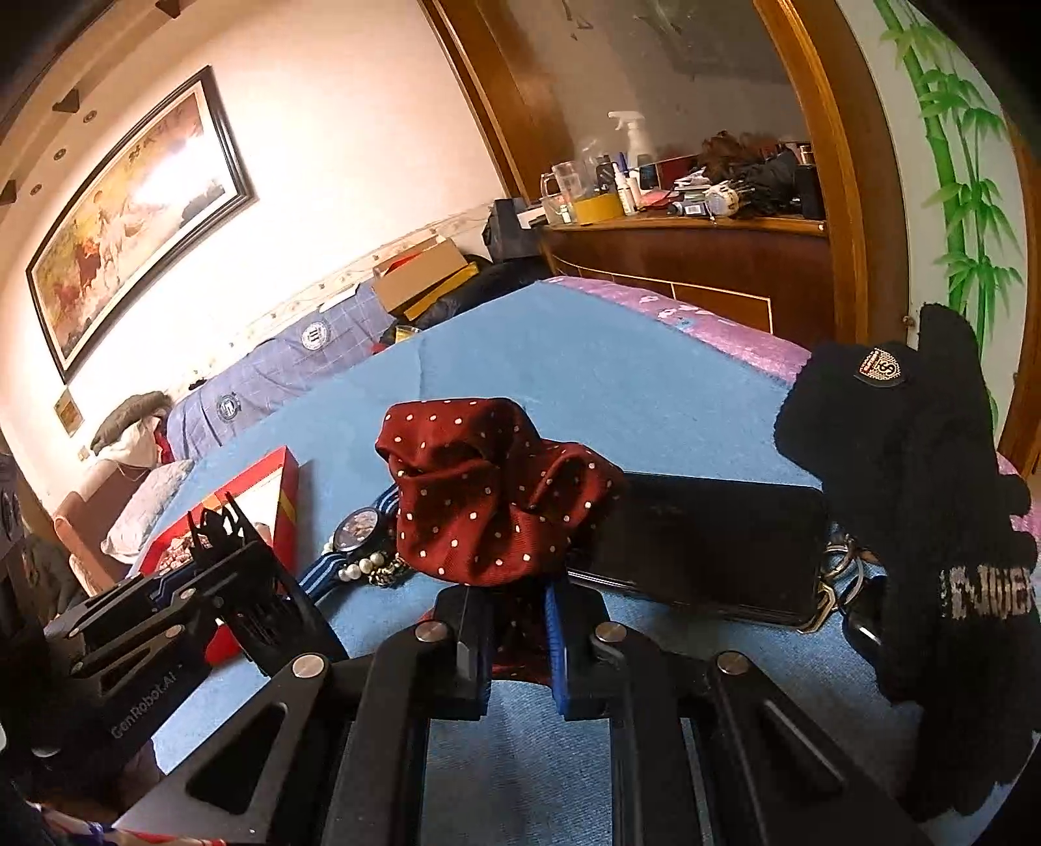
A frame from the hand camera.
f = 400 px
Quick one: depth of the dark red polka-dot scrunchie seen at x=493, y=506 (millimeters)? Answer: 98mm
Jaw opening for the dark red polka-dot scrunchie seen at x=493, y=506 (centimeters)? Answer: 5.8cm
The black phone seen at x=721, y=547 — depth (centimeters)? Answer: 15.9cm
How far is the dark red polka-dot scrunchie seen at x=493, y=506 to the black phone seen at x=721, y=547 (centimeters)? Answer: 11.9cm
